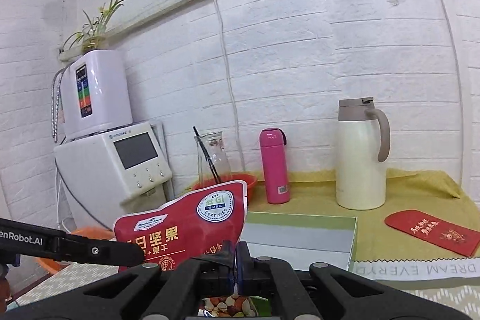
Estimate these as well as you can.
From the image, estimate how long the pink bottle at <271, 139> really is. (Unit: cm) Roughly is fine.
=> 20
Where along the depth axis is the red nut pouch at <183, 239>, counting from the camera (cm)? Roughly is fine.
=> 17
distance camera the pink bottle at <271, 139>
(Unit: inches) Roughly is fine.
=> 25
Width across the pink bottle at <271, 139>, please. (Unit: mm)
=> 61
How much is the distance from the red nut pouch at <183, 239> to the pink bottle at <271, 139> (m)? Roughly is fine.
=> 0.51
